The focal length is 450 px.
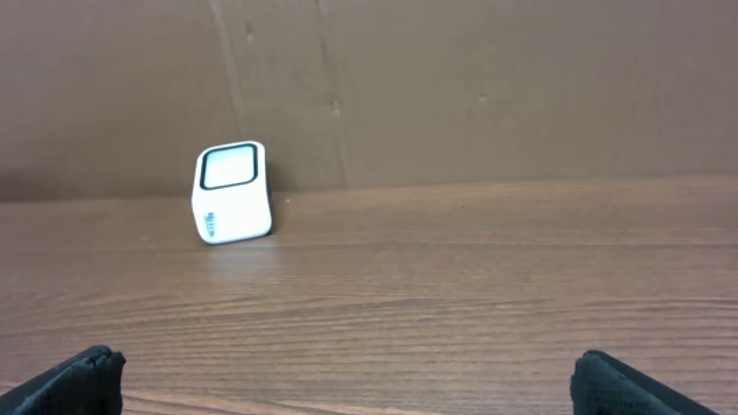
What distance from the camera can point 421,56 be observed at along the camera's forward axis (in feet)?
1.83

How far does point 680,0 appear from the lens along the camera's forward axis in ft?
1.59

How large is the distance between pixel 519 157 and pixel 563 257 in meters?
0.19

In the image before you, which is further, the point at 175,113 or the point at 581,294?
the point at 175,113

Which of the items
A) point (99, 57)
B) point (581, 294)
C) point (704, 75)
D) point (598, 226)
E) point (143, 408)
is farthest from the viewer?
point (99, 57)

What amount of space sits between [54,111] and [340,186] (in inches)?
18.87

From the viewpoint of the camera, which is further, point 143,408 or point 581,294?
point 581,294

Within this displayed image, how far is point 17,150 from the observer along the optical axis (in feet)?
2.48

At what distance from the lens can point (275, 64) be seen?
0.60m

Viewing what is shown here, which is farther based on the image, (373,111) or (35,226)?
(35,226)

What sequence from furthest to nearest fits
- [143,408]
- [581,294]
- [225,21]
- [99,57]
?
[99,57] → [225,21] → [581,294] → [143,408]

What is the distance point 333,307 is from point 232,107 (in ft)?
1.20

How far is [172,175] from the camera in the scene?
0.71 meters

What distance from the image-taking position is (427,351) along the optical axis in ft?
1.14

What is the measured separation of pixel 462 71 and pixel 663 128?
0.25 m

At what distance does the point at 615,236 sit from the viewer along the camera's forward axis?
1.506 feet

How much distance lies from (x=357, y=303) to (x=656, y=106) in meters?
0.43

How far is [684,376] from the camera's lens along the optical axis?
0.30 meters

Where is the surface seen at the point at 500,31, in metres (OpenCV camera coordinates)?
(0.154, -0.207, 0.529)

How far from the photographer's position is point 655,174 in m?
0.57

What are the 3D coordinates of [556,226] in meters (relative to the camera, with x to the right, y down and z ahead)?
(0.203, 0.021, 0.489)

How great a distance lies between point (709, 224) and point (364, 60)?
0.42 meters

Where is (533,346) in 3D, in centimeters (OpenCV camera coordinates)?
(12.4, 10.4, 34.1)
